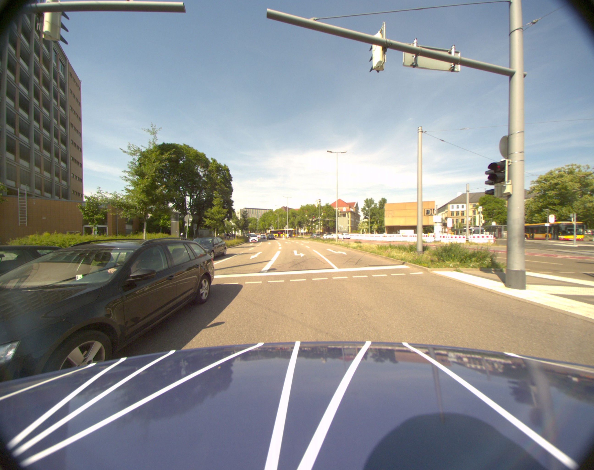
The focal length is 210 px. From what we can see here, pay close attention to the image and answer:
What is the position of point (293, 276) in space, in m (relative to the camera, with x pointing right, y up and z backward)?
(-0.18, -1.48, -7.85)

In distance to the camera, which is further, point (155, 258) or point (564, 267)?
point (564, 267)

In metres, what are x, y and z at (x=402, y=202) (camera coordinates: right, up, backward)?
(21.40, 7.03, -42.77)

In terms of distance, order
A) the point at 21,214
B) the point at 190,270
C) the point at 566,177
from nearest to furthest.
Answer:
the point at 190,270 < the point at 21,214 < the point at 566,177

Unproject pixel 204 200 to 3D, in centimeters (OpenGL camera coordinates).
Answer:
(-1821, 715, -4078)

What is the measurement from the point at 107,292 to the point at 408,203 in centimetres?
4745

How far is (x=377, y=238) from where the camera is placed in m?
40.5

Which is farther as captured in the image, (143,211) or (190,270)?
(143,211)

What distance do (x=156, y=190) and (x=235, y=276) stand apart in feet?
26.0

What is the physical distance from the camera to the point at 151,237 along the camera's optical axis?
73.8ft

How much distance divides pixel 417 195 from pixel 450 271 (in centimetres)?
497

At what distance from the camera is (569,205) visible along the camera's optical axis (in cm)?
5748

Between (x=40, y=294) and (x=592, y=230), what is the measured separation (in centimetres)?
6181

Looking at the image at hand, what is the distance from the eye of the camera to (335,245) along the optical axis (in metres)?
23.0

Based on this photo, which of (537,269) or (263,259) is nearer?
(537,269)

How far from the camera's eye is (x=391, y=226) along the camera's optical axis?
47.1 m

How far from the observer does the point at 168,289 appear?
344 cm

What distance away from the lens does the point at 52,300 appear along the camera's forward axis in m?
2.30

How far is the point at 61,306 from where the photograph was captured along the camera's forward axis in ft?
7.24

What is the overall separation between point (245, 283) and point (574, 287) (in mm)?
9705

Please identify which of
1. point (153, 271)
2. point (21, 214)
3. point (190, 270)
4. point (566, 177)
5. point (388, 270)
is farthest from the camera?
point (566, 177)

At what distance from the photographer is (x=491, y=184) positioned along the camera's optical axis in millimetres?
5150

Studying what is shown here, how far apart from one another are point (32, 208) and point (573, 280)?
3925 centimetres
